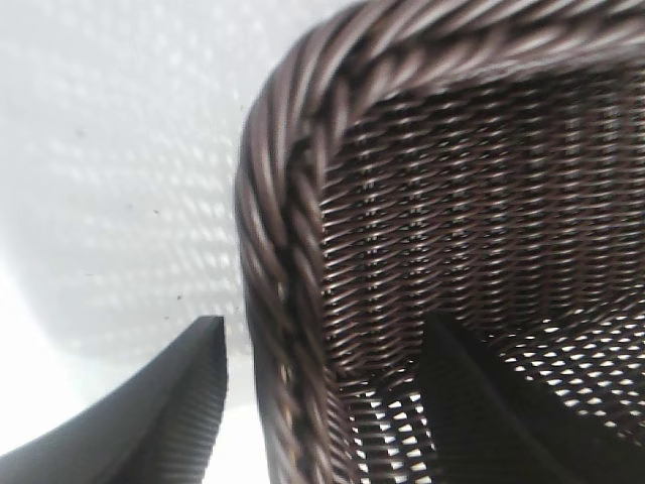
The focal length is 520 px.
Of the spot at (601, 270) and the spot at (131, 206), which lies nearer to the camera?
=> the spot at (131, 206)
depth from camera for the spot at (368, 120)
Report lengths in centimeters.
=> 21 centimeters
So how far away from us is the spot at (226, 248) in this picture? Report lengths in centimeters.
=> 20 centimeters
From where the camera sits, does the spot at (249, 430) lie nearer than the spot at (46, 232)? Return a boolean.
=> false
